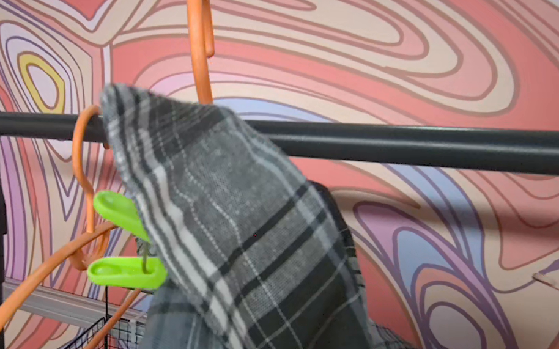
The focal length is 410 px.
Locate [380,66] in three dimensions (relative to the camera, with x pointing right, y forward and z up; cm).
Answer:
(9.9, 50.6, 10.5)

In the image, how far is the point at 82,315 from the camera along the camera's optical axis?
1.712ft

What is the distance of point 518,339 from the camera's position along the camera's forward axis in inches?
19.42

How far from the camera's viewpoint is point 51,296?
1.736ft

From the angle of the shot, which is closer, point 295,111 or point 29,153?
point 295,111

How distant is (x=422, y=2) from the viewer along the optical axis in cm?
49.9

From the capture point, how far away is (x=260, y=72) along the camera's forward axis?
20.44 inches

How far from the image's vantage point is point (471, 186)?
0.499 m

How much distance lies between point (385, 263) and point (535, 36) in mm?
245

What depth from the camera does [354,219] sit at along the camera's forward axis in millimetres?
514

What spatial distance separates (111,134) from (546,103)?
0.491 m

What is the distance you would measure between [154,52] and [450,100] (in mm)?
340

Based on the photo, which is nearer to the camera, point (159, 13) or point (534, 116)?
point (534, 116)

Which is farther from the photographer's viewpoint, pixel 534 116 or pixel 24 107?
pixel 24 107

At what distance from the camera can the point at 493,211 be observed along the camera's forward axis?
496 millimetres

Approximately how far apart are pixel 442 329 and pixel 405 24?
311 millimetres

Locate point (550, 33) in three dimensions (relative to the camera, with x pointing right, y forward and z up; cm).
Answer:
(24.1, 48.7, 11.8)
